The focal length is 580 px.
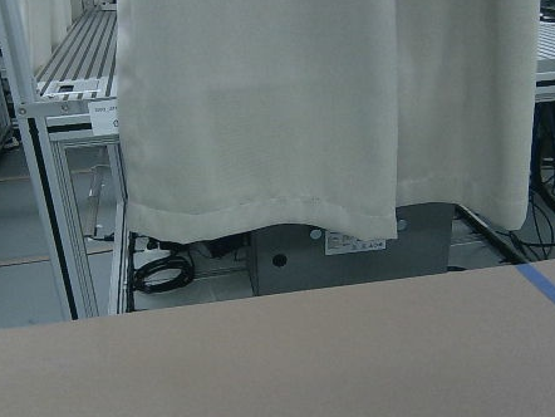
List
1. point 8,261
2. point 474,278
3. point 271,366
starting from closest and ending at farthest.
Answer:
1. point 271,366
2. point 474,278
3. point 8,261

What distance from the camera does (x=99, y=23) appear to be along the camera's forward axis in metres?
1.52

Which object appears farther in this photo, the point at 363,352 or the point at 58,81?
the point at 58,81

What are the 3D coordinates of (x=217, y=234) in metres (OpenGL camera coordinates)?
(-0.096, -0.041, -0.934)

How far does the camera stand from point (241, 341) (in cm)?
29.0

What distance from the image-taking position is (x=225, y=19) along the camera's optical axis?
82.2cm

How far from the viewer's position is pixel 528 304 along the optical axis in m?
0.31

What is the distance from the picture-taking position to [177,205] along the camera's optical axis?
0.89 meters

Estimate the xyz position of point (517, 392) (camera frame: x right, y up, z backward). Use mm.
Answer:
(104, -79, -257)

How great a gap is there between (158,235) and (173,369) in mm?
653

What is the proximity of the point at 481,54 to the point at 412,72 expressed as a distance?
0.333 ft

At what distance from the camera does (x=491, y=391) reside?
25.8 centimetres

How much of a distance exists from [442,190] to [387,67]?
298mm

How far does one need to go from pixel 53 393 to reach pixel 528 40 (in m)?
0.78

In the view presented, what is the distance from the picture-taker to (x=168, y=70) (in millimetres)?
815

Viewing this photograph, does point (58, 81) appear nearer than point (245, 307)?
No

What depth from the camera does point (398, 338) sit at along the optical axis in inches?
11.43

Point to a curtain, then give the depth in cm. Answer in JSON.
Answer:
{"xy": [333, 67], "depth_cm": 85.2}
